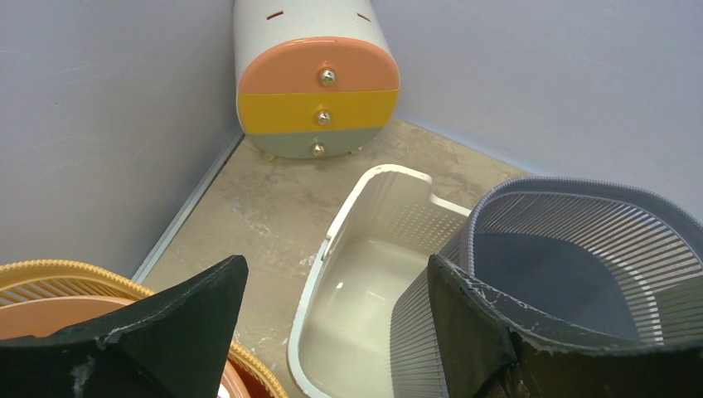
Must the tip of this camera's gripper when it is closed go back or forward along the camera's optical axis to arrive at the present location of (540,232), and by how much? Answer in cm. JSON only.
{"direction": "forward", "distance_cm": 24.1}

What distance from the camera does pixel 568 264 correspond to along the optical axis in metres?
0.425

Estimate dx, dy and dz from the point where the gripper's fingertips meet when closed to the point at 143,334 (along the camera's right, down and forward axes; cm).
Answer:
(-3.7, 0.3, -7.5)

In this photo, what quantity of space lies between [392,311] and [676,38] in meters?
0.536

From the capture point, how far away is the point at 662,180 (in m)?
0.646

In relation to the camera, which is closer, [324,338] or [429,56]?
[324,338]

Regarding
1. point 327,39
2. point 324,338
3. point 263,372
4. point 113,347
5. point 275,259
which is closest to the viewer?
point 113,347

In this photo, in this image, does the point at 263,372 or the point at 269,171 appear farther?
the point at 269,171

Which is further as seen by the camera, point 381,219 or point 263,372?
point 381,219

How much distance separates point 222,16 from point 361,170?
321 mm

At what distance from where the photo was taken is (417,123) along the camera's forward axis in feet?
2.357

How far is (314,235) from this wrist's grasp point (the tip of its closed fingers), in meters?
0.428

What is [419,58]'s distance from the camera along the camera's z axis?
61.7 centimetres

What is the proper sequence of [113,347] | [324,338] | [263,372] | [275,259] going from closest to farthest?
1. [113,347]
2. [263,372]
3. [324,338]
4. [275,259]

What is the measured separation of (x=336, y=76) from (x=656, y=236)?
0.389 m

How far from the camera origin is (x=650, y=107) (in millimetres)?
551

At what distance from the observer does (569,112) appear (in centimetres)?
60.2

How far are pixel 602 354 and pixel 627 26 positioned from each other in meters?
0.606

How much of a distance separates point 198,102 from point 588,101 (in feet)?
2.025

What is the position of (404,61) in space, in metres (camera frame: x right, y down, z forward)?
(0.085, -0.250, 0.630)

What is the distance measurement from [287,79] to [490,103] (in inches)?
15.06

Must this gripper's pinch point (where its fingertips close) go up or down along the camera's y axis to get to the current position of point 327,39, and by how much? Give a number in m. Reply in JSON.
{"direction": "up", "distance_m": 0.215}

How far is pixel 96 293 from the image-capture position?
0.223m

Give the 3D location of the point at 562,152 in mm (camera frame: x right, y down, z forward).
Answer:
(390, -94, 670)

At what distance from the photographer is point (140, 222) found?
1.665 feet

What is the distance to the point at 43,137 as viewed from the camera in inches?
12.98

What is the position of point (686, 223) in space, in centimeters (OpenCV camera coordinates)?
(30.2, 1.9, 32.4)
